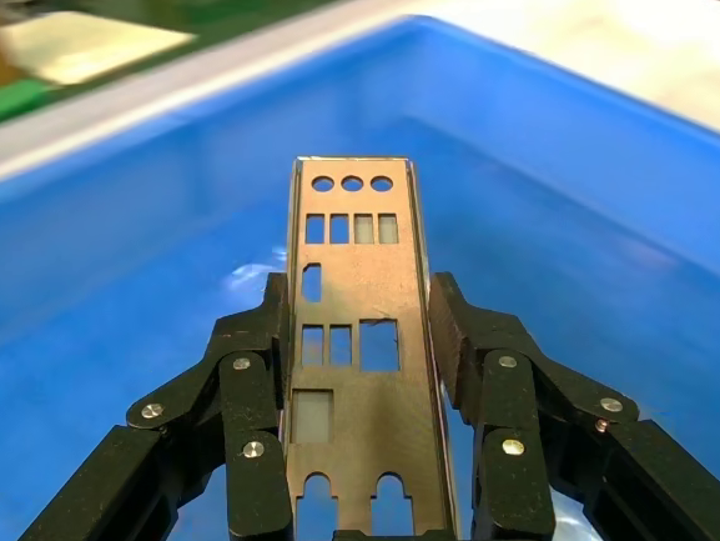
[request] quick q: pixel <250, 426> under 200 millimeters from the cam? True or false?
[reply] True.
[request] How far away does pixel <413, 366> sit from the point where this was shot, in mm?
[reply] 157 millimeters.
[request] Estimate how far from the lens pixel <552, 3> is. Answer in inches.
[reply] 23.2 inches.
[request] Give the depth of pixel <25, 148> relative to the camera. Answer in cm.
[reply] 33.4 centimeters.
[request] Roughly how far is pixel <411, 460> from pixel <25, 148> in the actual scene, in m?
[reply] 0.325 meters.
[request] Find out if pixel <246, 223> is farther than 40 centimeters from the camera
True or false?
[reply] False.
